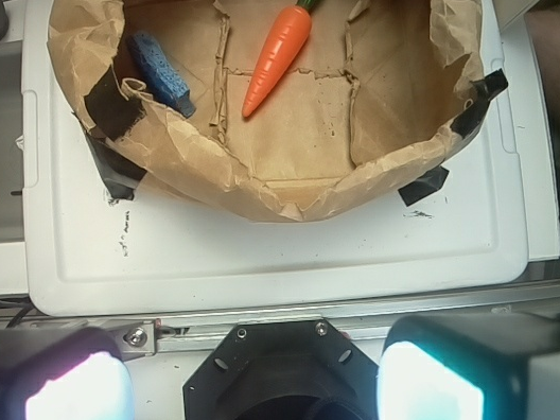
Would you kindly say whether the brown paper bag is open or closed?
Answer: The brown paper bag is open at the top.
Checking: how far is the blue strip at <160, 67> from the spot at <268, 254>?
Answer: About 0.162 metres
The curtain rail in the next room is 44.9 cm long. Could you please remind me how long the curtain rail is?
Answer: 44.9 cm
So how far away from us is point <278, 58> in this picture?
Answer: About 0.274 metres
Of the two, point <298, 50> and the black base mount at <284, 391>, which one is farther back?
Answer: Point <298, 50>
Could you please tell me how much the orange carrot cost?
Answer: I'm sorry, but the price can't be told from the photo.
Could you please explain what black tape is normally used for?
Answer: It is normally used for sticking things together or holding them in place.
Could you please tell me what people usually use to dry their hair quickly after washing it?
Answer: A hair dryer
